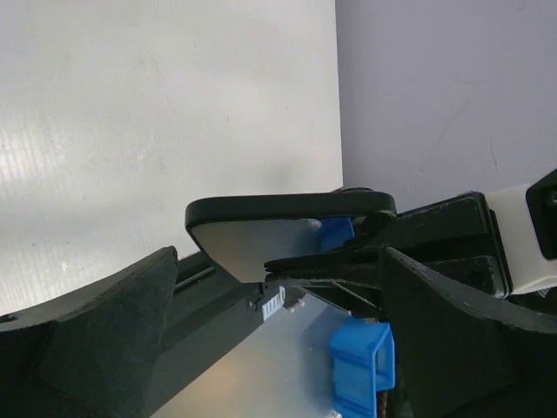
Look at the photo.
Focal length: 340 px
The actual distance between the surface at (438, 185) and the surface at (276, 116) is close to 0.407 m.
The segment joining the surface at (36, 97) and the surface at (352, 138) has a length of 0.665 m.
In this image, the depth of the surface at (110, 155) is roughly 0.346 m.
Comparing how far the surface at (352, 138) and the surface at (276, 116) are from the camera, the farther is the surface at (352, 138).
Of the surface at (146, 175) and the surface at (438, 185), the camera is farther from the surface at (438, 185).
The distance between the camera and the surface at (36, 97) comes out to 0.289 m.
